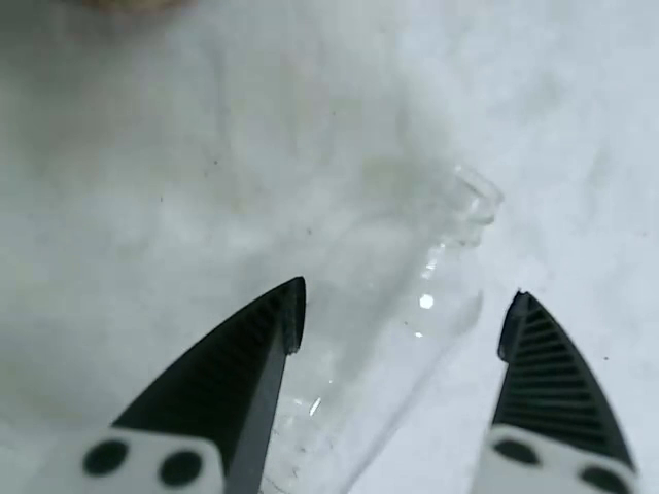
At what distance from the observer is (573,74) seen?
11.7cm

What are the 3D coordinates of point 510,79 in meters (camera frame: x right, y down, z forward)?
(0.043, -0.043, 0.118)

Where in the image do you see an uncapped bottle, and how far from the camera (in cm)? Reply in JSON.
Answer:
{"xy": [391, 382], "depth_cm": 16.9}

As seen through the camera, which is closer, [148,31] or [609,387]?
[148,31]

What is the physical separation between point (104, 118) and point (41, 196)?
0.04 metres

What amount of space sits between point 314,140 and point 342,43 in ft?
0.09

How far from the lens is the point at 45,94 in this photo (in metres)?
0.13

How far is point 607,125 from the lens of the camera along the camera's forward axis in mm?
121

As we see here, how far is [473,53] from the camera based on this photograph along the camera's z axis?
11.6 cm

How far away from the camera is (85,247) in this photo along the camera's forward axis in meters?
0.15

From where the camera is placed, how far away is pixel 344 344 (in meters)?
0.16

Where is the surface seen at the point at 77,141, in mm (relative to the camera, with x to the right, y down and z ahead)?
(-76, -31, 135)

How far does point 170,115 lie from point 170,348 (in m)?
0.09

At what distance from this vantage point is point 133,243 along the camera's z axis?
0.491ft

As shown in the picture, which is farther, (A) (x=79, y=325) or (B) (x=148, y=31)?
(A) (x=79, y=325)

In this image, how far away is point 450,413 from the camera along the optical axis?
175 mm

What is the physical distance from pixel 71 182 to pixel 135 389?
85 millimetres
